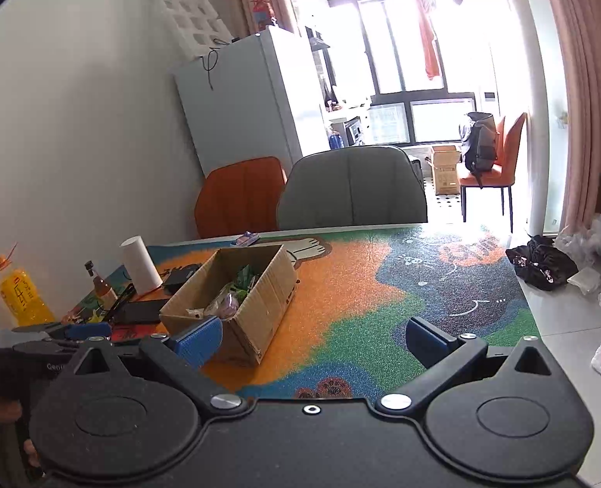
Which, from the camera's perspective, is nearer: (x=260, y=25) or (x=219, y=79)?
(x=219, y=79)

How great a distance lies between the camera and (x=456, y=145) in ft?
8.671

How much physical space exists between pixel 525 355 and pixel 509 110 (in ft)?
7.772

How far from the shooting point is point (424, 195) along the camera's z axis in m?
0.748

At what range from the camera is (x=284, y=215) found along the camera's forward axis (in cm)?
90.4

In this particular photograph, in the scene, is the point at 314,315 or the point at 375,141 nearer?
the point at 314,315

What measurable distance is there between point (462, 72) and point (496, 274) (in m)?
3.038

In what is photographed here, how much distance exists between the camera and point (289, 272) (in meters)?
0.507

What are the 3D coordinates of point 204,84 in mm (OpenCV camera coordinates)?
(-427, -702, 1088)

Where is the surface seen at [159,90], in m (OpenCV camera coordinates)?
(-0.645, -0.695, 1.064)

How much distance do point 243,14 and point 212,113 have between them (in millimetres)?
681

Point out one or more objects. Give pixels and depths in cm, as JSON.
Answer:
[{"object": "snack packets", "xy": [236, 292], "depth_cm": 48.0}]

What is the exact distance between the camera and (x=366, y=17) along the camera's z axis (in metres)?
2.398

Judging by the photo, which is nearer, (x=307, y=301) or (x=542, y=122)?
(x=307, y=301)

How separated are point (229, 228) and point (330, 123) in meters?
1.087

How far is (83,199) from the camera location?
0.794 metres

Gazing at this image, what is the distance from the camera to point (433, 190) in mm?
2629

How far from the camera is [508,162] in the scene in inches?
58.09
